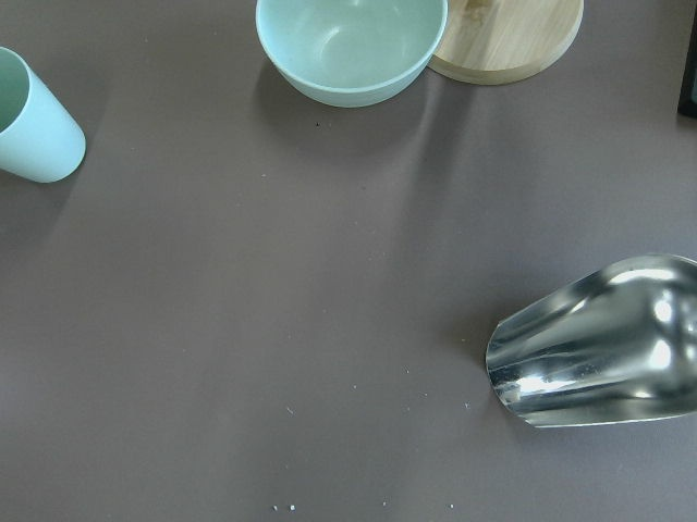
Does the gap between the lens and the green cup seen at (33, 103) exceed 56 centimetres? No.
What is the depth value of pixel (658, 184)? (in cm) About 36 centimetres from the camera.
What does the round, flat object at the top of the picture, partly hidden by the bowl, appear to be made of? It appears to be made of wood.
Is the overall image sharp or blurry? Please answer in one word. Sharp
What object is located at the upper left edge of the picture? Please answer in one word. Cup
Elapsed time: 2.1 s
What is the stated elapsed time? The stated elapsed time is 2.1 seconds.
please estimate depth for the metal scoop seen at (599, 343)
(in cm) Maybe 32 centimetres.
